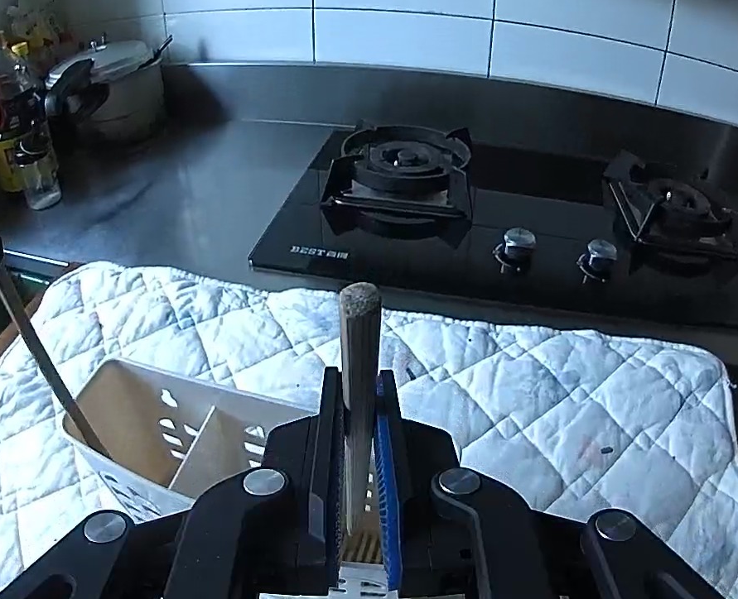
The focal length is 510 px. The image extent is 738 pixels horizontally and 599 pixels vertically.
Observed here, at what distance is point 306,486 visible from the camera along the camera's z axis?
3.38 inches

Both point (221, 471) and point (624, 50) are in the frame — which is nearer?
point (221, 471)

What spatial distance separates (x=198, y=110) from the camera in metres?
0.962

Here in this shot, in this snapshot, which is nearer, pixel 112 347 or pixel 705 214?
pixel 112 347

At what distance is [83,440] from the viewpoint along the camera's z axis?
229mm

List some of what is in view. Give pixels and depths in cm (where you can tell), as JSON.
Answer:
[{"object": "pale wooden chopstick", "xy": [359, 331]}, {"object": "quilted white cloth", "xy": [559, 405], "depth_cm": 41.8}, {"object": "white slotted utensil holder", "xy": [142, 423], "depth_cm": 28.1}]

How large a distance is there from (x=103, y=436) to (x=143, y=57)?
80.3cm

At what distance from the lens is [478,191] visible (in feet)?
2.449

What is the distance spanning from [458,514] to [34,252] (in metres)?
0.735

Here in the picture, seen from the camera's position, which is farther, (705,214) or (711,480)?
(705,214)

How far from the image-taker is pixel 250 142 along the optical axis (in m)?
0.878

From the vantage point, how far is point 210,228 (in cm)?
66.1

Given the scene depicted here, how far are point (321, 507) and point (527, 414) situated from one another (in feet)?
1.198

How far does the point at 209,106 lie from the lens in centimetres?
95.3

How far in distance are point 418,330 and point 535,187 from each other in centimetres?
40.3

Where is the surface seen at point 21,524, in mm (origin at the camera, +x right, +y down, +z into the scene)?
(-268, 184, 304)

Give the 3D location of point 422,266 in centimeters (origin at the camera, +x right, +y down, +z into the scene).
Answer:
(6.4, -3.8, 60.3)

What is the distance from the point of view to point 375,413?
111mm
